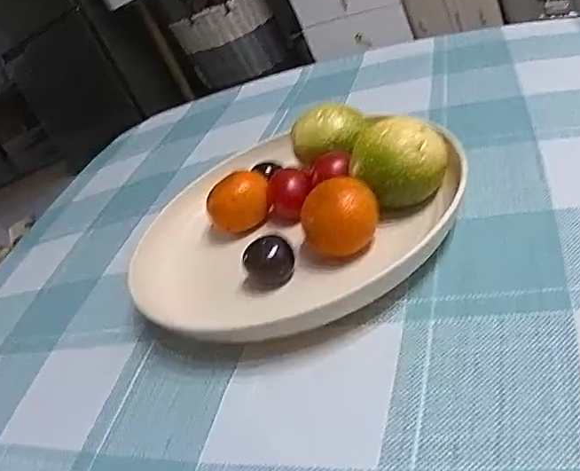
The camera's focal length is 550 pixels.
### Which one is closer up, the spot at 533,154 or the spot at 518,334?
the spot at 518,334

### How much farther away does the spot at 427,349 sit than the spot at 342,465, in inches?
1.3 inches

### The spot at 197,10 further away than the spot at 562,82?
yes

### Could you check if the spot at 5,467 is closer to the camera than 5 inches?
no

